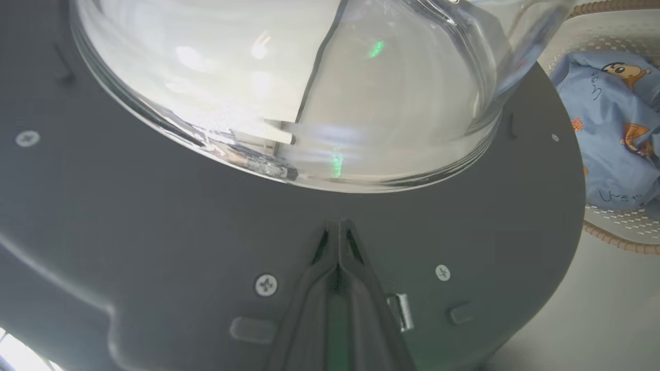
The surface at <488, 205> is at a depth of 13 cm.
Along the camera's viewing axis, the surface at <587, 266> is 40 cm out.
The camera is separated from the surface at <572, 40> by 34 cm.
